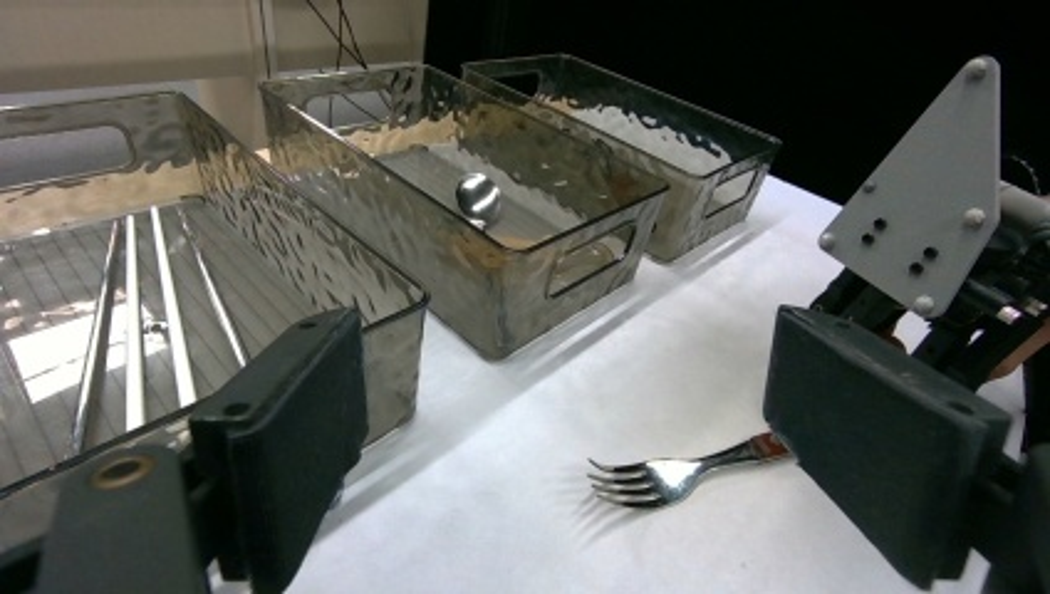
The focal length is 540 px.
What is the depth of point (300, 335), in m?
0.082
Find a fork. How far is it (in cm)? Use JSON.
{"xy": [650, 483], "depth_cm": 25.7}
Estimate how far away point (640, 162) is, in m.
0.395
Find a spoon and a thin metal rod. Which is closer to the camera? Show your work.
Spoon: at (476, 191), depth ~ 41.0 cm
Thin metal rod: at (92, 372), depth ~ 25.0 cm
Comparison: 25.0 < 41.0
Answer: thin metal rod
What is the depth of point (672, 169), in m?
0.380
